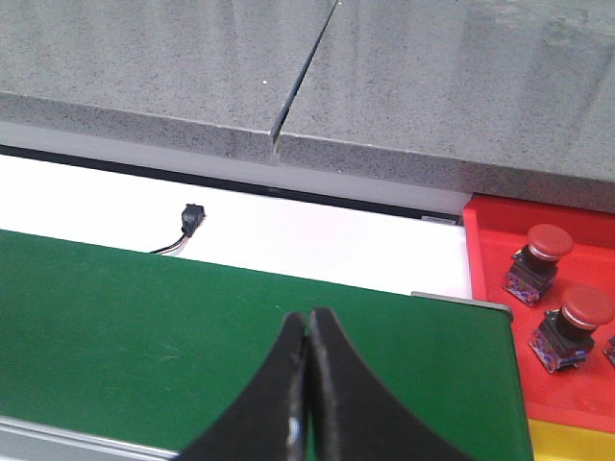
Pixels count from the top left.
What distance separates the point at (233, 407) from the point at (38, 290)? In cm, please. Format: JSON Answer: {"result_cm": 34.4}
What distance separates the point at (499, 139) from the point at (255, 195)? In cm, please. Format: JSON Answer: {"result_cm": 27.8}
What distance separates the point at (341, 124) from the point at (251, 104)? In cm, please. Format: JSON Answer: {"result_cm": 10.5}
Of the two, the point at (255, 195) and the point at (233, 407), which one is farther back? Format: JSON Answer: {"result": "point at (255, 195)"}
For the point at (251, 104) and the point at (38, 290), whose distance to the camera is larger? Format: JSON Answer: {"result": "point at (251, 104)"}
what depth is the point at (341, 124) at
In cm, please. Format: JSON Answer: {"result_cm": 51.1}
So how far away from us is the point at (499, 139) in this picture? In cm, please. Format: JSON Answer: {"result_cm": 50.5}
